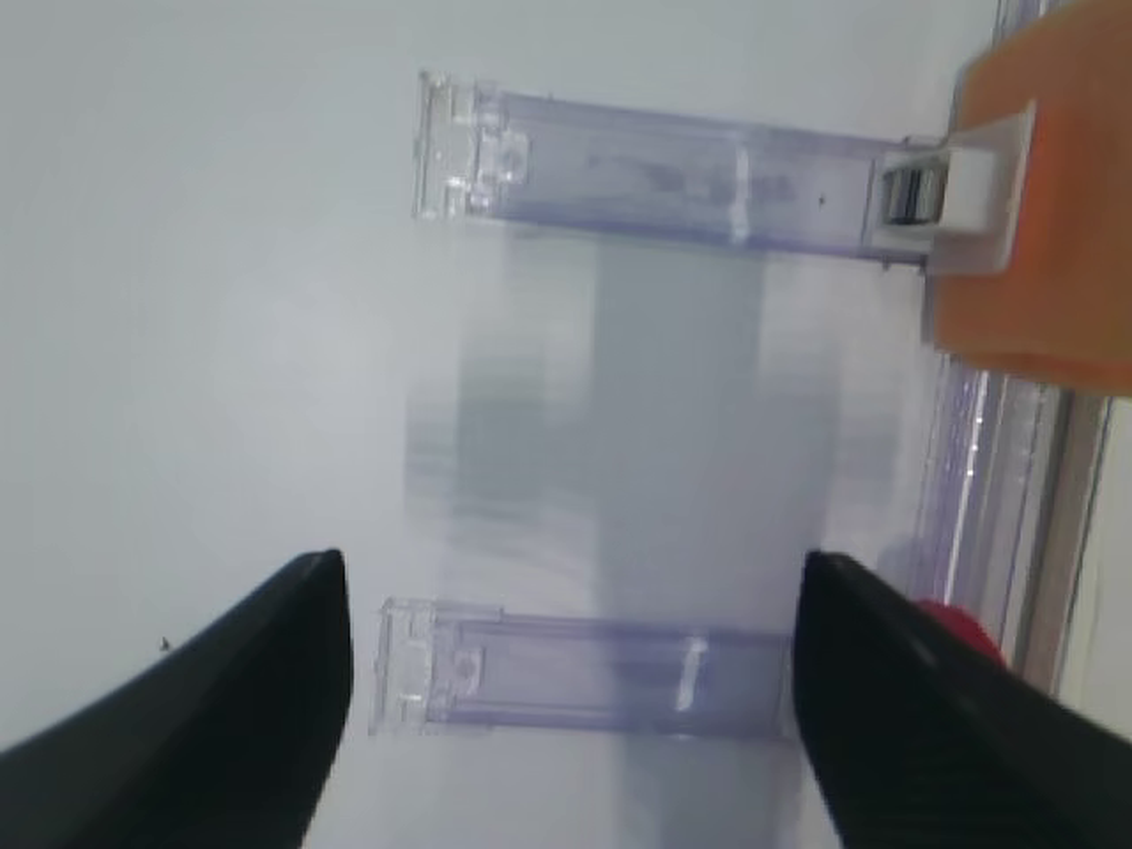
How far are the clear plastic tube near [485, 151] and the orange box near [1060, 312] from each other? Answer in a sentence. The real-world distance between the clear plastic tube near [485, 151] and the orange box near [1060, 312] is approximately 15 centimetres.
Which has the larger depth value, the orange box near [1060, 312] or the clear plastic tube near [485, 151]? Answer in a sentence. In terms of distance to the camera, between the orange box near [1060, 312] and the clear plastic tube near [485, 151] the larger belongs to the clear plastic tube.
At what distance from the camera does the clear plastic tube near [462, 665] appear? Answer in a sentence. The camera depth at the clear plastic tube near [462, 665] is 27 centimetres.
